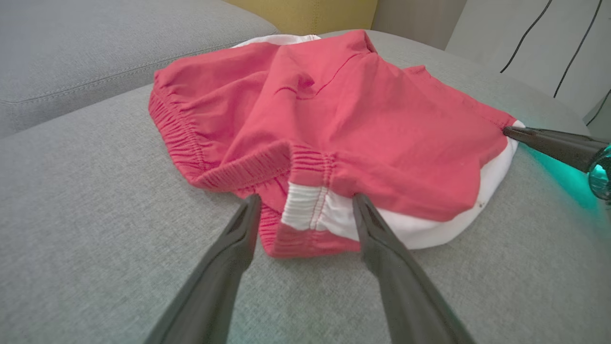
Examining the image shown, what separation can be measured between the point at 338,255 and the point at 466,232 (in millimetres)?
94

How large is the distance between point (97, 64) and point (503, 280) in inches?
21.10

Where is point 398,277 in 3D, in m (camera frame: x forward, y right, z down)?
(0.067, 0.027, 0.027)

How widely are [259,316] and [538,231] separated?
209 mm

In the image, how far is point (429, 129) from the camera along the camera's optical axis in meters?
0.193

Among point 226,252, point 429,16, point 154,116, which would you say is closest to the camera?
point 226,252

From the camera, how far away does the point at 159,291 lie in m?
0.107

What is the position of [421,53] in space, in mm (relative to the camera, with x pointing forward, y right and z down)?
(389, 196, -219)

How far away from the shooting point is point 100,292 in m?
0.104

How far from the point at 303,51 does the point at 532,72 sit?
3.091 feet

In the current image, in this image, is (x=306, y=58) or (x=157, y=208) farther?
(x=306, y=58)

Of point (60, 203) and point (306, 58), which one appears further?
point (306, 58)

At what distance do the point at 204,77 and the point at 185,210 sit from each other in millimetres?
113

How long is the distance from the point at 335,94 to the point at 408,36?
702mm

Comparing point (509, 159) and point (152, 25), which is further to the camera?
point (152, 25)

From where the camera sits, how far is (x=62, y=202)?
0.441 feet

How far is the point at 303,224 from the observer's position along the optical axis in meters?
0.111

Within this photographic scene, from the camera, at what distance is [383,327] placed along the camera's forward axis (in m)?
0.108

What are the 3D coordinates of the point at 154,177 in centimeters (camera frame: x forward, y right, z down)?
(15.1, -9.8, -0.4)

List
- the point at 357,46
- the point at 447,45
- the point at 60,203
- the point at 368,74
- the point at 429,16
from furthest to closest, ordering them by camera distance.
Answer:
the point at 447,45, the point at 429,16, the point at 357,46, the point at 368,74, the point at 60,203

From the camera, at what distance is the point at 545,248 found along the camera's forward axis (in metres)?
0.162

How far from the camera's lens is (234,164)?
0.127 m

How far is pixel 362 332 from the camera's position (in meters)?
0.109
